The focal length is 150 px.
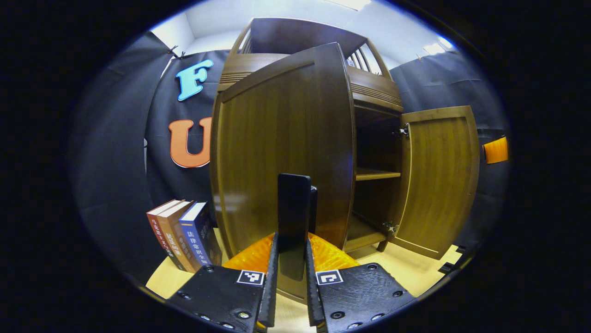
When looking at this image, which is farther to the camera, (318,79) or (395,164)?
(395,164)

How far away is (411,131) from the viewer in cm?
33.0

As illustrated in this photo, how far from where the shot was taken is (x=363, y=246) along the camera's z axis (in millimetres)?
406

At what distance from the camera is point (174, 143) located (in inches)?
23.54

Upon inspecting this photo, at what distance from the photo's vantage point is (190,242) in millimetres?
257

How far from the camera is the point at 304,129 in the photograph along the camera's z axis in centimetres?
14.1

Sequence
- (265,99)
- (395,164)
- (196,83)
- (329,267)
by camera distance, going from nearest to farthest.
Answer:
1. (329,267)
2. (265,99)
3. (395,164)
4. (196,83)

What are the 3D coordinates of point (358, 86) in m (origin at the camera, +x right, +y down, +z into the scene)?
(0.178, -0.252, 0.316)

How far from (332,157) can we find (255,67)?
316mm

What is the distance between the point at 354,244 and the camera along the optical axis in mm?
424

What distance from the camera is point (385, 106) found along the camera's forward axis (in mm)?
336

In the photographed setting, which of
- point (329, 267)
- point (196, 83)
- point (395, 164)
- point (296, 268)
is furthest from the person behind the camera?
point (196, 83)

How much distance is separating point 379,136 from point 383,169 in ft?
0.469

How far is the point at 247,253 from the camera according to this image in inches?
3.54

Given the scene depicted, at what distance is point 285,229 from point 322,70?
0.173 m

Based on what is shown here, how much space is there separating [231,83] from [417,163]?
0.544 meters

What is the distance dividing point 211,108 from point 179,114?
21.1 centimetres

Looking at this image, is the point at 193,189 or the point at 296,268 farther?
the point at 193,189

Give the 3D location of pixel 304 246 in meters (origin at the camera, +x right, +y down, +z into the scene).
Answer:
(0.009, 0.072, 0.105)

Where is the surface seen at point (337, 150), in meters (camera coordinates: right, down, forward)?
(0.038, -0.017, 0.120)

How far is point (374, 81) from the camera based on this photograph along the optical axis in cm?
32.7

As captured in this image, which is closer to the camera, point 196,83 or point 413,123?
point 413,123

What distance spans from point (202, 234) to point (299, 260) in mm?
326
